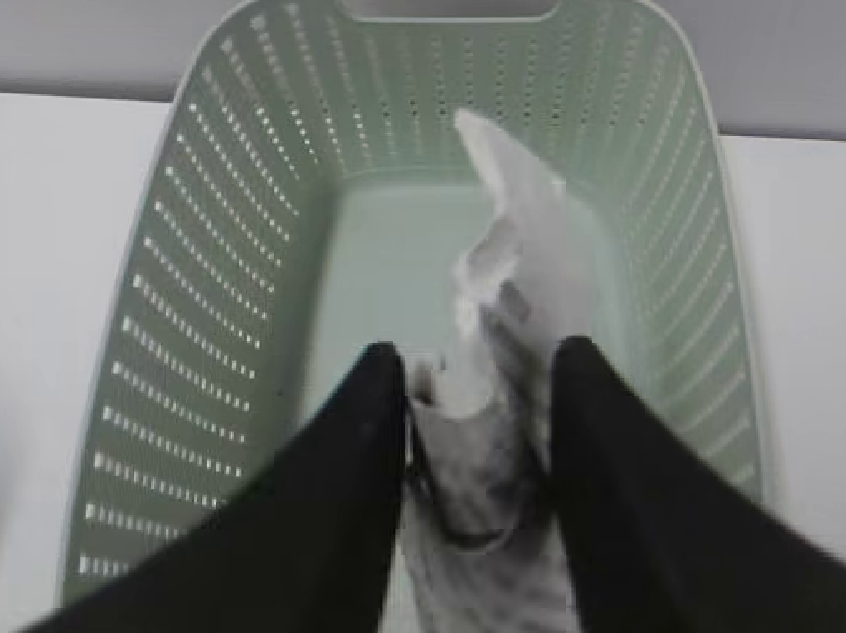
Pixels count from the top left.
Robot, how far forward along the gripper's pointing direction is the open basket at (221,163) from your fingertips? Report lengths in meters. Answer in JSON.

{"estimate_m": 0.133}

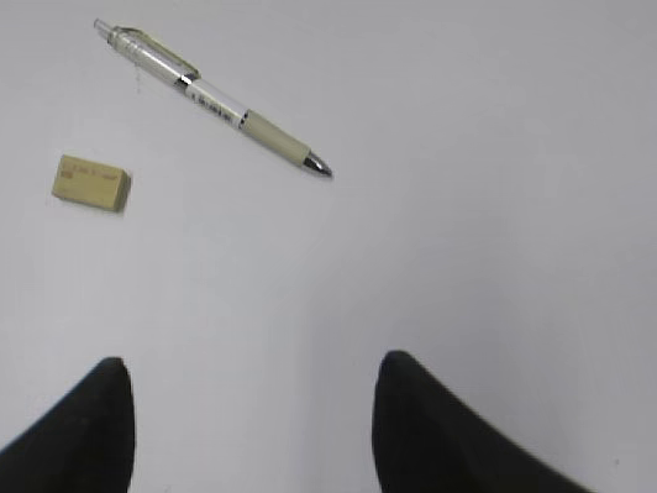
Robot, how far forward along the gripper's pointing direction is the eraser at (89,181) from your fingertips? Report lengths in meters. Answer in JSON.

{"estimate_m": 0.200}

